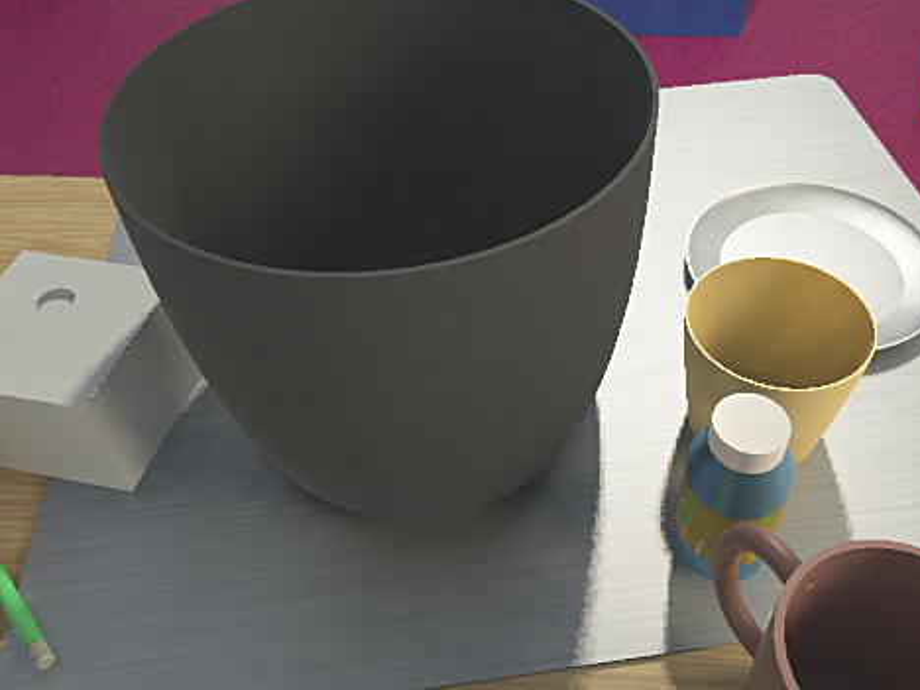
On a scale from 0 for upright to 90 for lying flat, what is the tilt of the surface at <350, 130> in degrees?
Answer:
5°.
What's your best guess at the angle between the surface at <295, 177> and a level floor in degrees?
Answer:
83°.
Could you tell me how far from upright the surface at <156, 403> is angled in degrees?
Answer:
0°.
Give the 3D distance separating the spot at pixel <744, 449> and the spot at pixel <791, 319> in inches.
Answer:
5.3 inches.
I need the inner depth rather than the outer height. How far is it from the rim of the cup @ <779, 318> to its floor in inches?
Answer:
2.8 inches.
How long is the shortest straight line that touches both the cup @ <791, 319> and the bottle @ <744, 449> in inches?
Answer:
0.5 inches.
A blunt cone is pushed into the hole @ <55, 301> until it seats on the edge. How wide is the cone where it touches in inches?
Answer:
0.7 inches.
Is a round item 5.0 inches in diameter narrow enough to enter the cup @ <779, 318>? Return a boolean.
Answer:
False
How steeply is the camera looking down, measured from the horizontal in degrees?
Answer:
47°.
